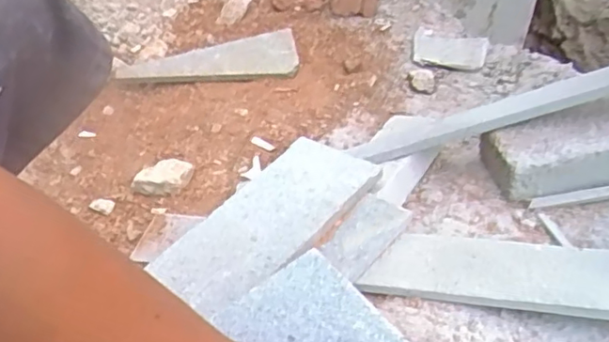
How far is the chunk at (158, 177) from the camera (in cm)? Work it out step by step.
Opposite edges: (134, 177), (191, 177)
Actual span ~ 7.6 cm
Span in pixels = 191 - 134 = 57 px
Focal length ~ 600 px
Distance = focal length * actual span / span in pixels = 600 * 7.6 / 57 = 80.0 cm
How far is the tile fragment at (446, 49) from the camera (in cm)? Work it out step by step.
Opposite edges: (412, 45), (485, 57)
Actual span ~ 12.3 cm
Span in pixels = sqrt((485 - 412)**2 + (57 - 45)**2) = 74 px
Distance = focal length * actual span / span in pixels = 600 * 12.3 / 74 = 99.7 cm
